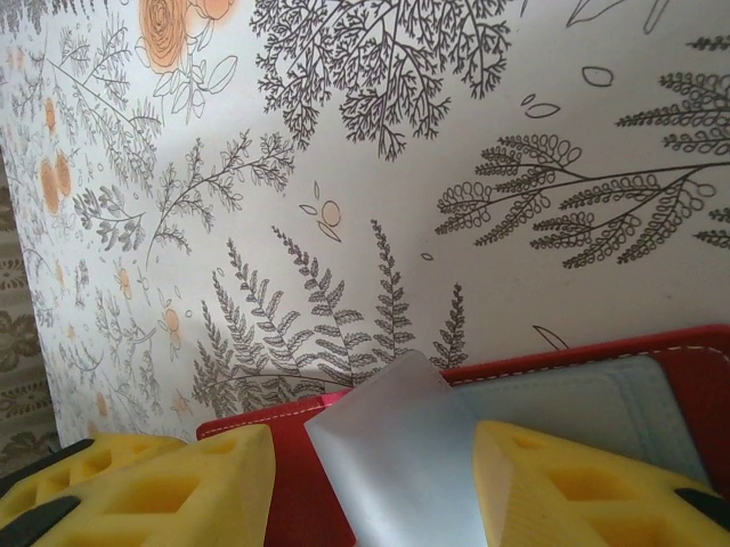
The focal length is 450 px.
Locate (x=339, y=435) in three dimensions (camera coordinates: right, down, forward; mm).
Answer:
(-7, 41, 111)

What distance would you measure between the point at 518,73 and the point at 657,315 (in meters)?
0.05

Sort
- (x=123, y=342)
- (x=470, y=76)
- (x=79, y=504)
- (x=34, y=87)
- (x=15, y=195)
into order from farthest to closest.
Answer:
1. (x=15, y=195)
2. (x=34, y=87)
3. (x=123, y=342)
4. (x=470, y=76)
5. (x=79, y=504)

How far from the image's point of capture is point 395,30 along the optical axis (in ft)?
0.33

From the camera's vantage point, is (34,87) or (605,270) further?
(34,87)

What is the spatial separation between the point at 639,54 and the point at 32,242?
46.3 cm

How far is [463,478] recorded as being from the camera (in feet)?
0.33

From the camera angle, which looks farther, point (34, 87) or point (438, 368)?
point (34, 87)

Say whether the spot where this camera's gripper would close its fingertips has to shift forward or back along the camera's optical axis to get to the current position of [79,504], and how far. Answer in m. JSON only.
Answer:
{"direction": "back", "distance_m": 0.031}

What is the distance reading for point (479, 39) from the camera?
87mm

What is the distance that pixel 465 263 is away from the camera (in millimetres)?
98

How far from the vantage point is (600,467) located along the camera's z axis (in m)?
0.07

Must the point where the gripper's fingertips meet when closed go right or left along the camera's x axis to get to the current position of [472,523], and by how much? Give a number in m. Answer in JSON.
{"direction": "right", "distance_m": 0.022}

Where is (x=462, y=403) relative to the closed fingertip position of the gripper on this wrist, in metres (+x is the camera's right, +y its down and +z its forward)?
(0.021, -0.005, 0.009)

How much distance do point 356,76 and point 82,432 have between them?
410mm

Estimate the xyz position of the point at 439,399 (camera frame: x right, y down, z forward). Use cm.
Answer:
(1.7, 3.0, 10.4)

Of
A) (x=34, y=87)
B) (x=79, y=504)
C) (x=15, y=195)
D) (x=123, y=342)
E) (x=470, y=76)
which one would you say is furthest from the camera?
(x=15, y=195)

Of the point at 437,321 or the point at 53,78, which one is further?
the point at 53,78

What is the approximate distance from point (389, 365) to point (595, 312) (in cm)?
5.1

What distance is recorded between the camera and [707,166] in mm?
67

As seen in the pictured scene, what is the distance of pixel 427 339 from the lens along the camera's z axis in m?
0.11

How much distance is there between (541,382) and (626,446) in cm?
1.8

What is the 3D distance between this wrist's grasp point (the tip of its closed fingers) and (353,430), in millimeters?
18

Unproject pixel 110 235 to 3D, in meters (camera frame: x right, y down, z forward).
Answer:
(-0.146, -0.021, 0.249)

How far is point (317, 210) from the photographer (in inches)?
5.05

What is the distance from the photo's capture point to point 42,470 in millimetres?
155

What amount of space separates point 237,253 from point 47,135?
0.24m
